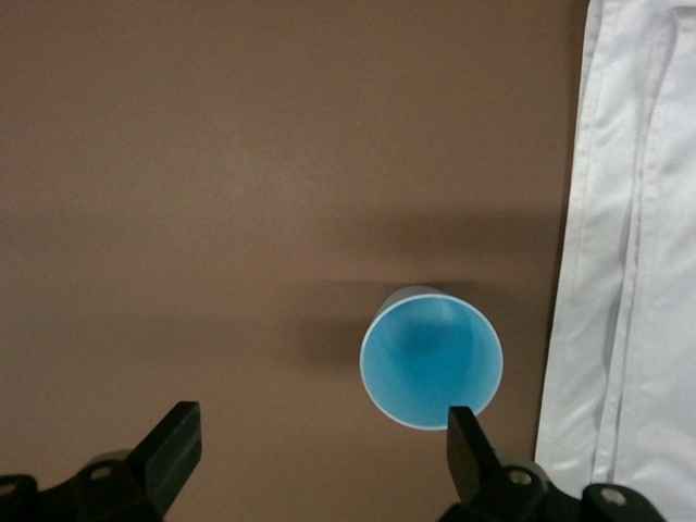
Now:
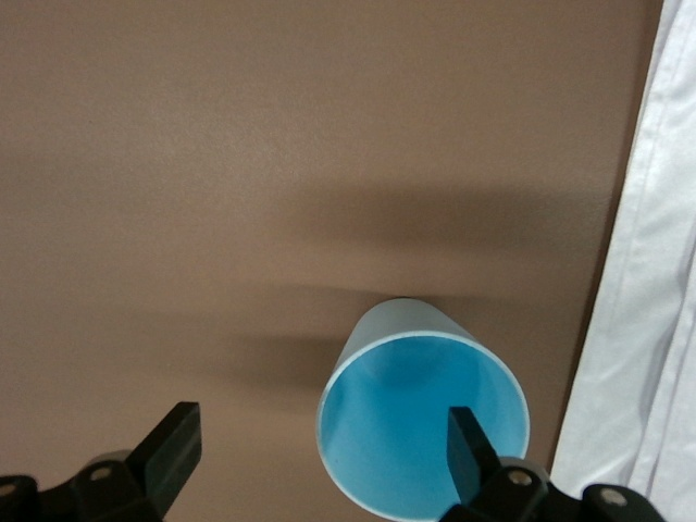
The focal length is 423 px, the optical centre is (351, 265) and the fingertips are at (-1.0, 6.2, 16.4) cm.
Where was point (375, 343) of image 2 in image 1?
[395, 305]
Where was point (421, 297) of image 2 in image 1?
[429, 283]
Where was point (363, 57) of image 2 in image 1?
[373, 114]
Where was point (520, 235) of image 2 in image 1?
[498, 233]
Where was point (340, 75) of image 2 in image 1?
[357, 128]
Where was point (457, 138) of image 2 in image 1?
[445, 166]
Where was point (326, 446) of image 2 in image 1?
[367, 381]
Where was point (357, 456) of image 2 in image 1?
[388, 392]
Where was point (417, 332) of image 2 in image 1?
[427, 295]
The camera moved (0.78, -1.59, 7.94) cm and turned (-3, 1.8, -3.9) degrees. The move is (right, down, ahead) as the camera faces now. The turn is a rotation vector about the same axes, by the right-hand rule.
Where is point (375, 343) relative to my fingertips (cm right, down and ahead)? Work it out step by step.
Same point in image 1: (395, 305)
Lens distortion: small
Without the rotation = (395, 305) rotated by (3, -1.8, 3.9) degrees = (379, 285)
Disparity in y = 285 - 343 = -58 px
Pixels from centre = 285 - 265 = 20 px
Depth = (focal length · move down - pixels from centre · move ahead) / disparity = (423 · (-1.59) - 20 · 7.94) / (-58) = (-672.57 - 158.8) / (-58) = -831.37 / (-58) = 14.3 cm
Right of the camera = (x - centre x) · depth / focal length = (375 - 351) · 14.3 / 423 = 0.8 cm
Down from the camera = (y - centre y) · depth / focal length = (343 - 265) · 14.3 / 423 = 2.6 cm
Offset = (right, down, depth) - fingertips = (0.8, 2.6, 14.3) - (-1.0, 6.2, 16.4) = (1.8, -3.6, -2.1) cm
If I closed now, would that point be between the fingertips? no
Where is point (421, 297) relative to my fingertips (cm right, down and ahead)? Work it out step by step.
Same point in image 1: (429, 283)
Lens distortion: small
Without the rotation = (429, 283) rotated by (3, -1.8, 3.9) degrees = (415, 266)
Disparity in y = 266 - 297 = -31 px
Pixels from centre = 266 - 265 = 1 px
Depth = (focal length · move down - pixels from centre · move ahead) / disparity = (423 · (-1.59) - 1 · 7.94) / (-31) = (-672.57 - 7.94) / (-31) = -680.51 / (-31) = 22.0 cm
Right of the camera = (x - centre x) · depth / focal length = (421 - 351) · 22.0 / 423 = 3.6 cm
Down from the camera = (y - centre y) · depth / focal length = (297 - 265) · 22.0 / 423 = 1.7 cm
Offset = (right, down, depth) - fingertips = (3.6, 1.7, 22.0) - (-1.0, 6.2, 16.4) = (4.6, -4.5, 5.6) cm
If I closed now, would that point be between the fingertips? no
